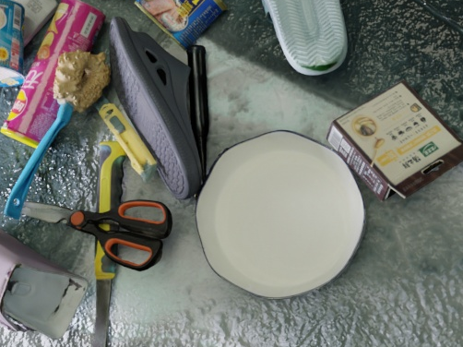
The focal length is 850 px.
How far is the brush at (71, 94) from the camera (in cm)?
113.5
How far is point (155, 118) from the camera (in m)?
1.07
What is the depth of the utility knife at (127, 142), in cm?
114.0
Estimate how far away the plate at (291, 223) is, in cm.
103.1
